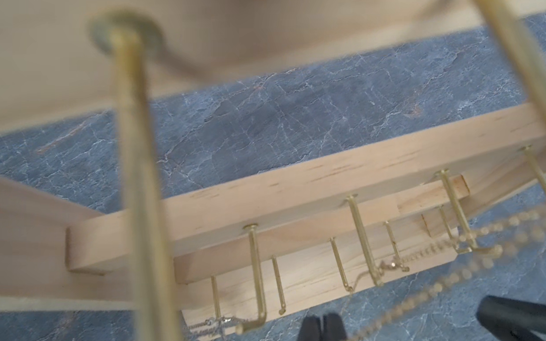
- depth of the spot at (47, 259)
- approximately 113 millimetres
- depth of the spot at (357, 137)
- approximately 316 millimetres
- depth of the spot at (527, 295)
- approximately 243 millimetres
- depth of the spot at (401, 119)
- approximately 318 millimetres
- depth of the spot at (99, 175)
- approximately 333 millimetres
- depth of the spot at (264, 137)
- approximately 328 millimetres
